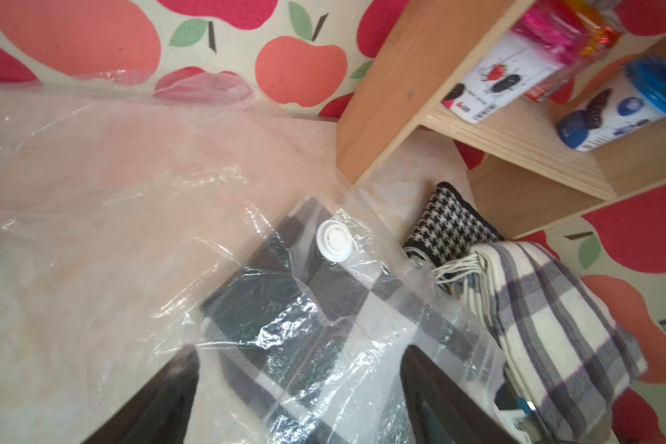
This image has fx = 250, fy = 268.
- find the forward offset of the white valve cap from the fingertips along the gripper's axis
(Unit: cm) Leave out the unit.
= 23.1
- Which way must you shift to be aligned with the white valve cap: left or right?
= right
